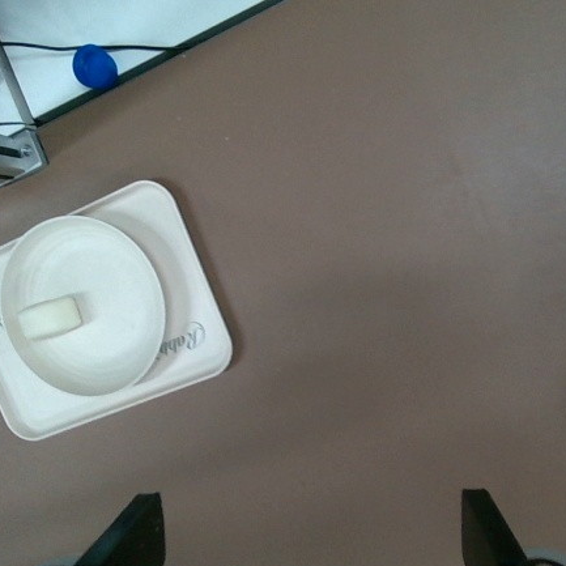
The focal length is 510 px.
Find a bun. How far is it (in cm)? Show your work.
Location: (52, 315)
Endpoints: (45, 301), (54, 335)
Size in pixels = √((54 − 45)² + (335 − 301)²) = 35 px
Real size ≈ 4.0 cm
Depth = focal length × real size / size in pixels = 510 × 4.0 / 35 = 58.3 cm
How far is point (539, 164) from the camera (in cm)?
46.8
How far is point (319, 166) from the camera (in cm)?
50.2
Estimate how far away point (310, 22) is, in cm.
48.4
